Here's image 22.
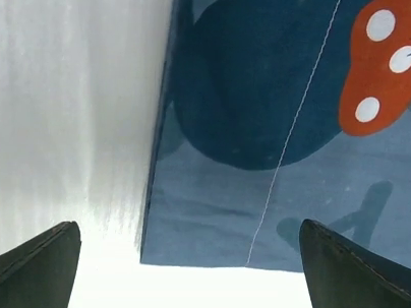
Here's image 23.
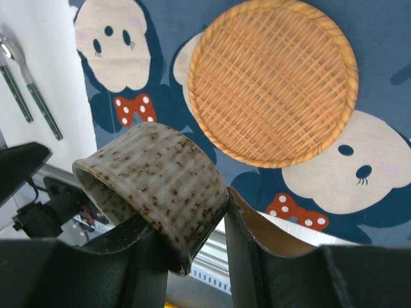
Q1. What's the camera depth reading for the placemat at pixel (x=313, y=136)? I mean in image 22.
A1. 15 cm from the camera.

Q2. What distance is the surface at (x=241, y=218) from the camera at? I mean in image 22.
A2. Looks like 17 cm.

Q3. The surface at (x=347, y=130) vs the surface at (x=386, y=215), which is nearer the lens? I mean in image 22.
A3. Pretty sure it's the surface at (x=347, y=130).

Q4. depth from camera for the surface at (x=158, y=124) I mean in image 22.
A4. 14 cm from the camera.

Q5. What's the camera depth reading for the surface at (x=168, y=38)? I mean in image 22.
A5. 13 cm, roughly.

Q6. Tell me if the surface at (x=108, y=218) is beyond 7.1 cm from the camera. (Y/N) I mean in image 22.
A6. Y

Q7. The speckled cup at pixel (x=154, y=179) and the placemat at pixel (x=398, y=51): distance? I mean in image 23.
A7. About 25 cm, straight-line.

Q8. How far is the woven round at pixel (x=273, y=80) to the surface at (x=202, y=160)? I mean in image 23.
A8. ~19 cm

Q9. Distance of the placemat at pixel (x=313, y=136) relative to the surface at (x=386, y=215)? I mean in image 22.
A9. Somewhere around 6 cm.

